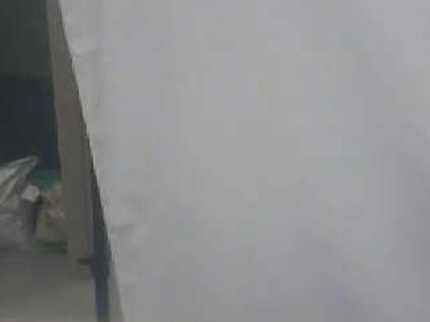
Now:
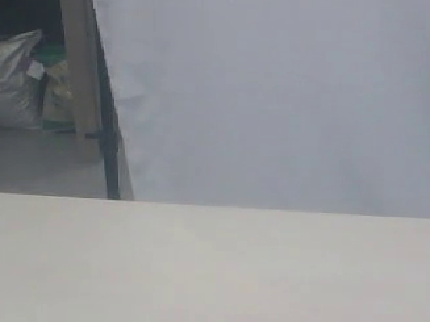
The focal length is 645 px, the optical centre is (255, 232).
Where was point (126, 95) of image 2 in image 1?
[118, 223]
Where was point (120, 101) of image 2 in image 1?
[112, 229]
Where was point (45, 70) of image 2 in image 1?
[40, 193]
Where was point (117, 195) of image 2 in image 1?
[107, 319]
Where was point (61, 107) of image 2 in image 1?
[54, 227]
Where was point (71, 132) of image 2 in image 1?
[63, 250]
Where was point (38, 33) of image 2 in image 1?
[34, 159]
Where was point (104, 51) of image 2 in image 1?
[98, 183]
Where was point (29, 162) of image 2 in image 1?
[20, 282]
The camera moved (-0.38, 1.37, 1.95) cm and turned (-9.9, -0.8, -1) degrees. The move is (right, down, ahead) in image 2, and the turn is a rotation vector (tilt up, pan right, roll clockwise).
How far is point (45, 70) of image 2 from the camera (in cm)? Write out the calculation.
Same point in image 1: (40, 193)
Lens distortion: small
Without the rotation = (40, 193) rotated by (9.9, 0.8, 1) degrees = (46, 75)
Parallax in y = 75 - 70 = 5 px, too small to triangulate
Depth by eye ≈ 256.4 cm
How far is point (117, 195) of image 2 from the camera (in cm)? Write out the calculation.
Same point in image 1: (107, 319)
Lens distortion: small
Without the rotation = (107, 319) rotated by (9.9, 0.8, 1) degrees = (117, 204)
Parallax in y = 204 - 195 = 9 px, too small to triangulate
Depth by eye ≈ 95.5 cm
